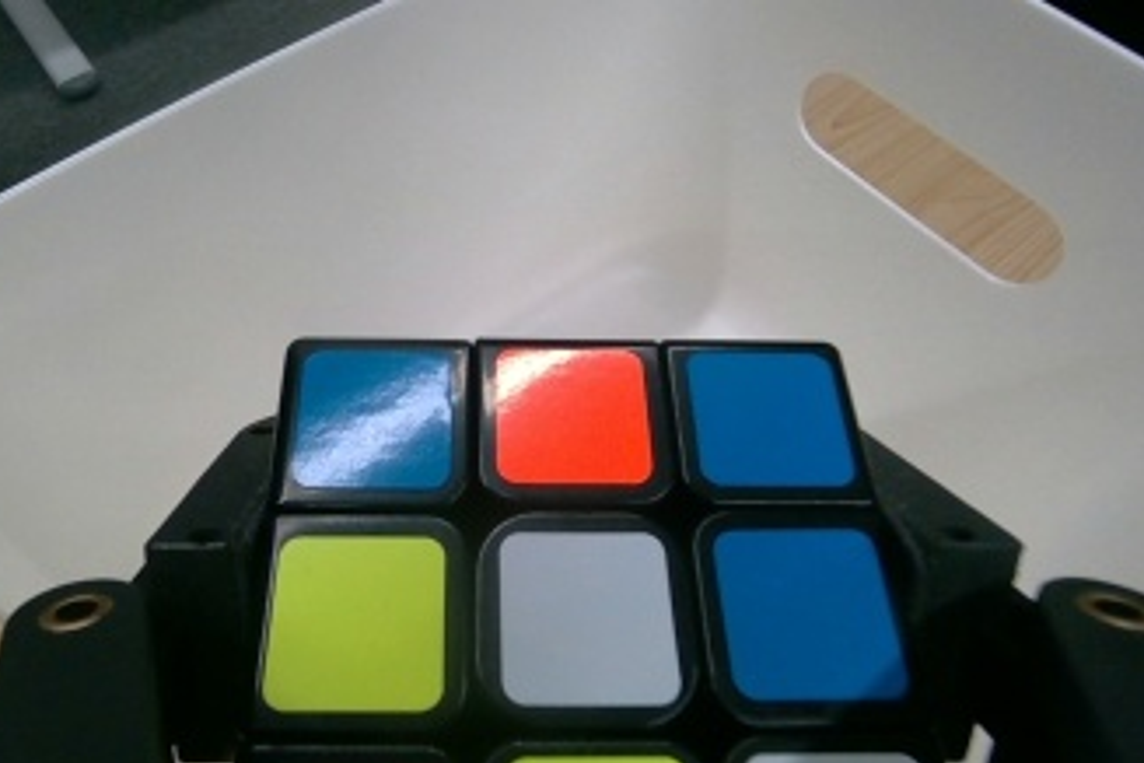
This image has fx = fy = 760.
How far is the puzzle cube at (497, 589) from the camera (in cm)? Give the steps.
Physical span: about 6.0 cm
Edges: (267, 589), (897, 589)
Apparent span = 897 - 267 = 630 px
Depth = focal length * physical span / apparent span = 760 * 6.0 / 630 = 7.2 cm
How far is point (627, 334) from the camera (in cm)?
29.8
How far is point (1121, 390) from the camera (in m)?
0.192
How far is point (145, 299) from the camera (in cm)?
18.3
